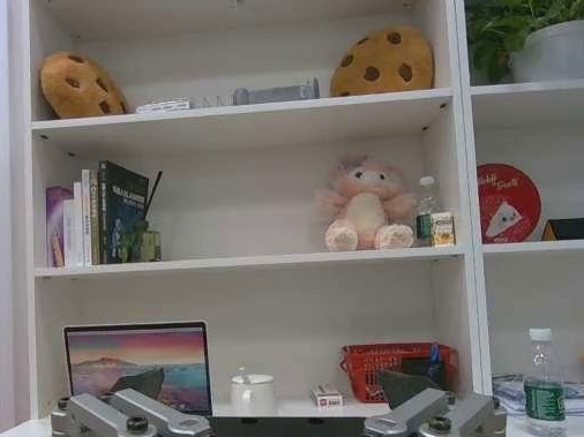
Which is more close to camera, the small white-capped bottle or the open silver laptop?
A: the small white-capped bottle
B: the open silver laptop

A: the small white-capped bottle

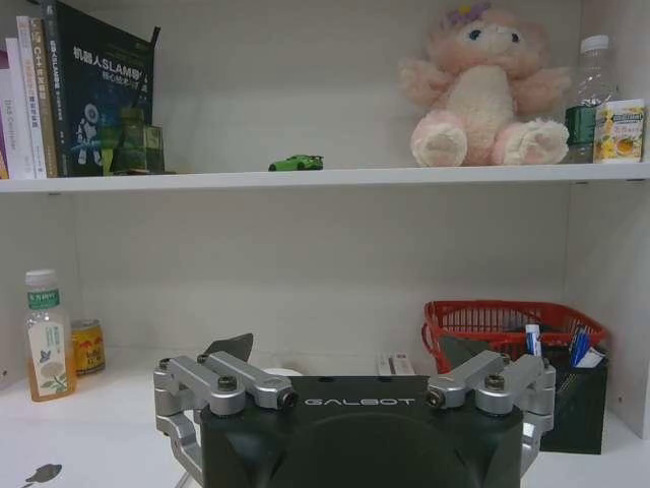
Which is more close to camera, the black pen cup or the white-capped bottle?
A: the white-capped bottle
B: the black pen cup

B: the black pen cup

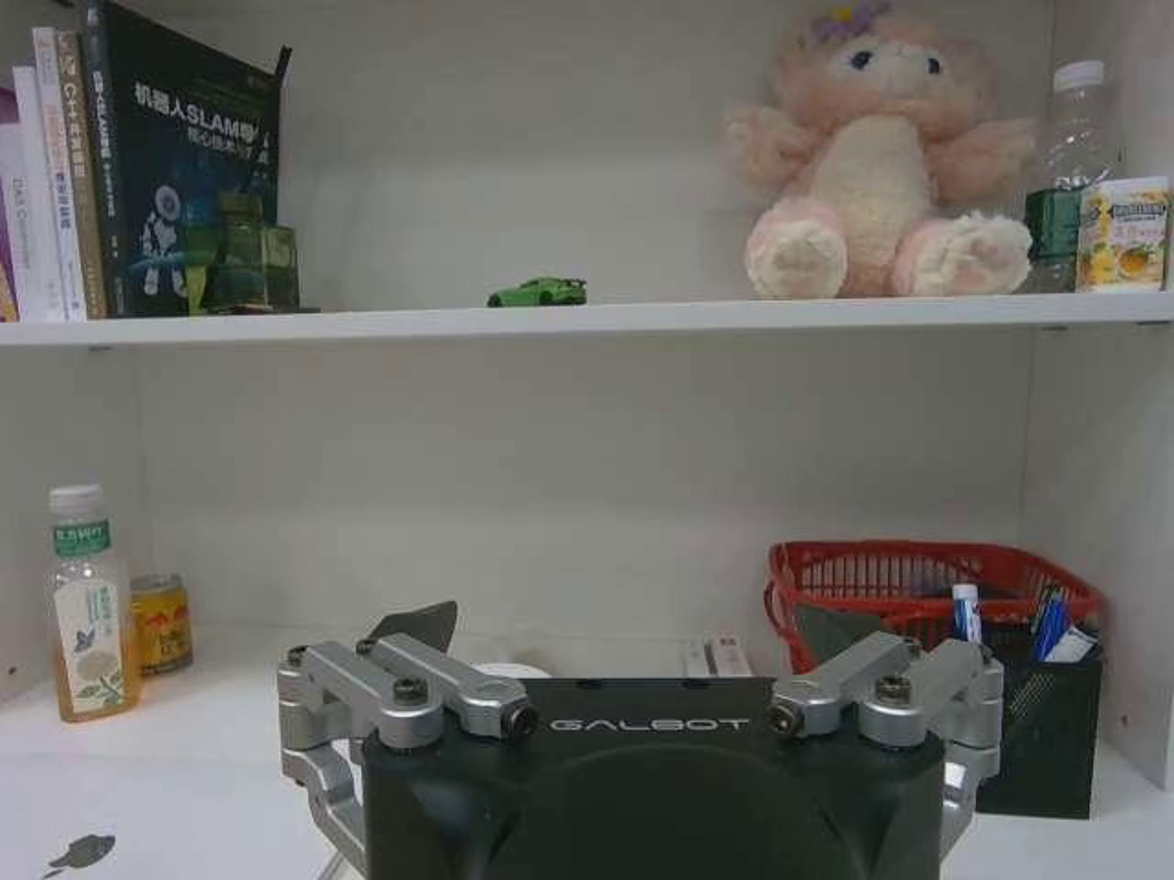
Which is more close to camera, the pen cup or the bottle?
A: the pen cup
B: the bottle

A: the pen cup

